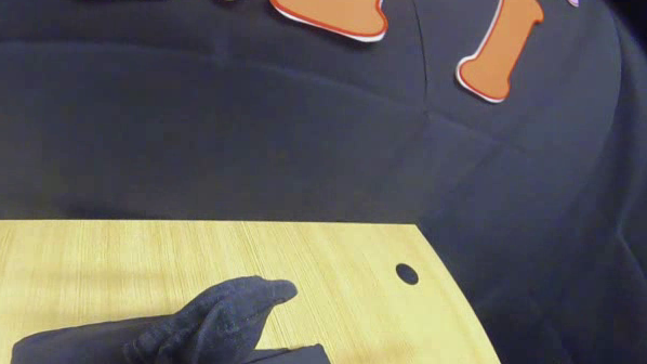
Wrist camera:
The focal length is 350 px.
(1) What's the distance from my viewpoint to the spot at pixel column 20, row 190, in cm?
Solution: 26.6
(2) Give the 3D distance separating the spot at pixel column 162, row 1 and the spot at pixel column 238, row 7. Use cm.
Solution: 6.3
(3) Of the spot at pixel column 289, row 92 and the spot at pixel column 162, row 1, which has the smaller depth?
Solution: spot at pixel column 162, row 1
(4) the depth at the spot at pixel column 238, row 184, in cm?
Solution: 39.7
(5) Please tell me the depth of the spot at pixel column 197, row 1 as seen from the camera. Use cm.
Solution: 24.3
